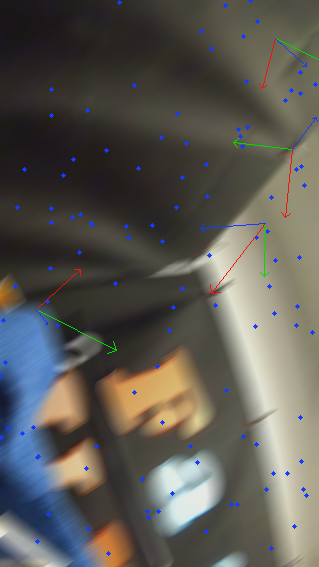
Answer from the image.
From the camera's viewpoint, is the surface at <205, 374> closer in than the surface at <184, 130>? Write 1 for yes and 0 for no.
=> 0
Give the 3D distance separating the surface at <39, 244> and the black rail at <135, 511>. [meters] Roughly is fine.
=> 0.57 m.
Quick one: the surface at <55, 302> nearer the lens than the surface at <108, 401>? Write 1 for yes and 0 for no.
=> 0
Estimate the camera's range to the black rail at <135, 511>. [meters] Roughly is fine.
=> 0.18 m.
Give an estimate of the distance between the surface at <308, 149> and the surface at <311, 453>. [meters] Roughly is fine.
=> 1.99 m.
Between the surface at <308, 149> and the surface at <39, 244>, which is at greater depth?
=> The surface at <308, 149>.
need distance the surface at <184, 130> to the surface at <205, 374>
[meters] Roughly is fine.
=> 0.67 m.
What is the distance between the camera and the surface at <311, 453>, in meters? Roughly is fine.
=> 1.28 m.
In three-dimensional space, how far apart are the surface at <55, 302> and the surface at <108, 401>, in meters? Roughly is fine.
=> 0.33 m.
